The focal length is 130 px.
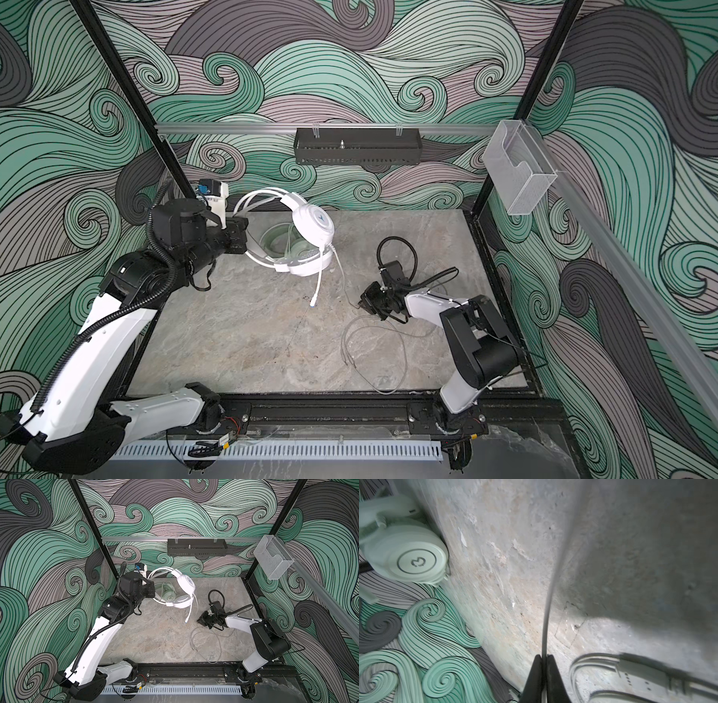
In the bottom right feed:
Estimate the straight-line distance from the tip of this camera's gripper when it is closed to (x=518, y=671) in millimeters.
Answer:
298

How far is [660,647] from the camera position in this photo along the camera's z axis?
0.069 m

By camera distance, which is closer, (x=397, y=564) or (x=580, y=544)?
(x=580, y=544)

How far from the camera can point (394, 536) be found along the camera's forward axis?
0.592 feet

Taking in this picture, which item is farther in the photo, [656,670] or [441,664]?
[441,664]

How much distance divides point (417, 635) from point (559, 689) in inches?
30.02

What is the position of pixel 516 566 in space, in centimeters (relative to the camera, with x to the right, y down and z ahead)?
(-2.6, -2.1, 12.3)

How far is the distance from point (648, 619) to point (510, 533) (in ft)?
0.362

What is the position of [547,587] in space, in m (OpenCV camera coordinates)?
(0.003, -0.001, 0.109)

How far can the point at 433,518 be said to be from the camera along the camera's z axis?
22.6cm

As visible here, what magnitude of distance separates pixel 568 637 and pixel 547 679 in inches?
1.95

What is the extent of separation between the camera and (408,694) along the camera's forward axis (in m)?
0.503

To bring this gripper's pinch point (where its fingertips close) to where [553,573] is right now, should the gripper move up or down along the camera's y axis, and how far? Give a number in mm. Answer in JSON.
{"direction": "up", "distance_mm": 62}

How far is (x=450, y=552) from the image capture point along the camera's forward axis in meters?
0.253

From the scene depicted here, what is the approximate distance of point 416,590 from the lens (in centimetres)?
59.4

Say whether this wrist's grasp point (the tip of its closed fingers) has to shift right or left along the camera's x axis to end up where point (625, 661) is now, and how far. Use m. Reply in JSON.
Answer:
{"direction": "right", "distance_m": 0.058}

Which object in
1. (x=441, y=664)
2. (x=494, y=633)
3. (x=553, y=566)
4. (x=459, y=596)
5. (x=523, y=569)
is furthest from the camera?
(x=441, y=664)

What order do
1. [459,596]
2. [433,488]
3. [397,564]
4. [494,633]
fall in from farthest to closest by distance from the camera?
[459,596] > [494,633] > [397,564] > [433,488]

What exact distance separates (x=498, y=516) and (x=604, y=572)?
9.5cm

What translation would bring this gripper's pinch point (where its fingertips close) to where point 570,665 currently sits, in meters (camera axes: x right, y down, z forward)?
(0.032, 0.030, 0.048)

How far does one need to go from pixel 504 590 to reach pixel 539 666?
10.6 centimetres

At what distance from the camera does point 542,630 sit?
0.148 m

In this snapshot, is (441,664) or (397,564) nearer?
(397,564)

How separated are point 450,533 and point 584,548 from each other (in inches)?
8.77

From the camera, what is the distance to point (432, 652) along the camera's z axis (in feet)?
1.871

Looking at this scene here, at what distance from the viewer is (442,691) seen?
21.95 inches

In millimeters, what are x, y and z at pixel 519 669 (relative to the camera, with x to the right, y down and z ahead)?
(-62, 190, 318)
